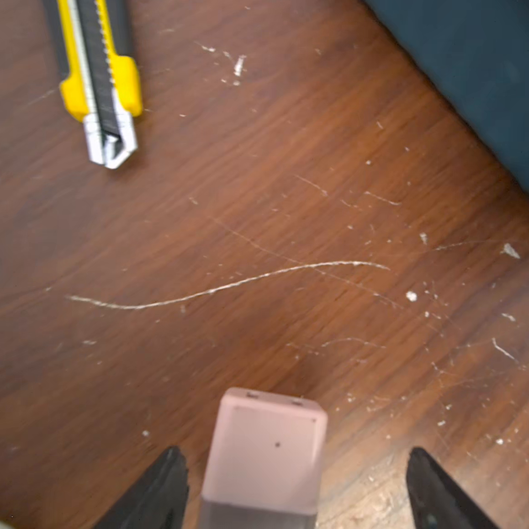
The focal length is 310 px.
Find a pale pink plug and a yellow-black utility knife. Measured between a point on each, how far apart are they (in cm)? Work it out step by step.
Pale pink plug: at (266, 460), depth ~ 10.4 cm
Yellow-black utility knife: at (98, 76), depth ~ 12.9 cm
Gap across the image ~ 15.6 cm
Depth gap = 12.9 - 10.4 = 2.5 cm
Straight-line distance = sqrt(gap across the image**2 + depth gap**2) = sqrt(15.6**2 + 2.5**2) = 15.8 cm
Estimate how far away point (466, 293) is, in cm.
15.0
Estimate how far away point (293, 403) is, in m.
0.112
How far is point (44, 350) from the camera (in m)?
0.126
